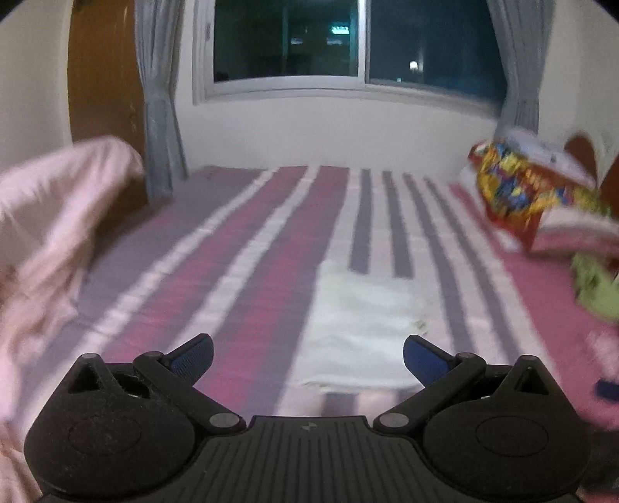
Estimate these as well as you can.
Point [356, 250] has a depth from the camera of 0.705 meters.
The estimated depth of point [432, 132] from the camera is 1.207 meters.
In camera coordinates, point [261, 391] has a depth of 0.375 meters.
From the camera, point [101, 72] is more distant than point [281, 263] by 0.526 meters.
The distance between the lens and point [225, 51] is 1.193 meters.
